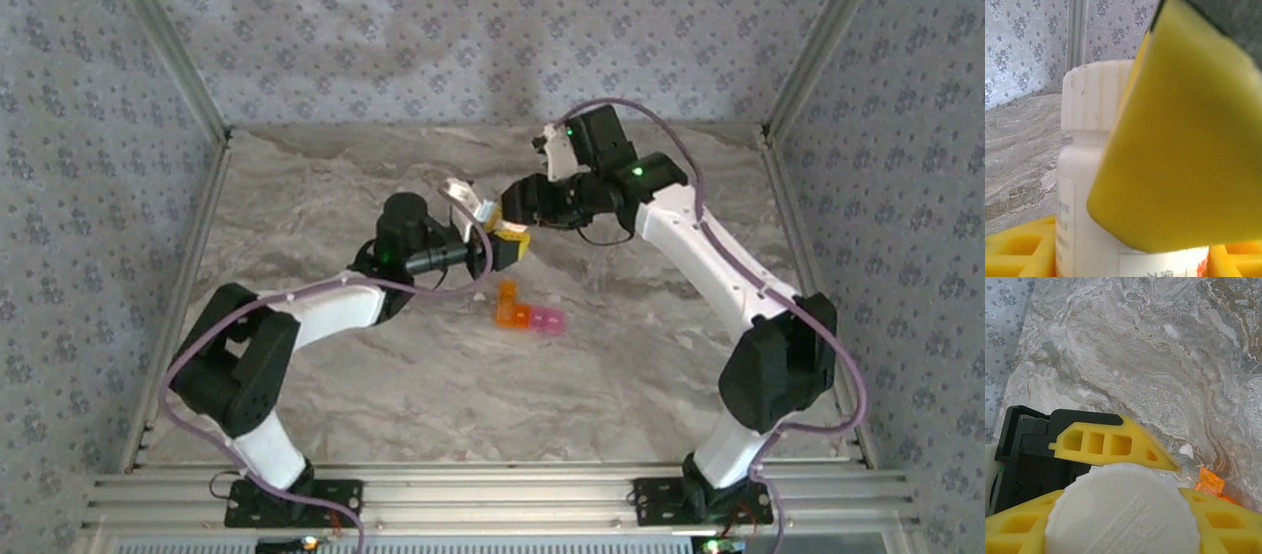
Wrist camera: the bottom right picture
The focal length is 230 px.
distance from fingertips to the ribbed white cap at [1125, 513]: 0.038 m
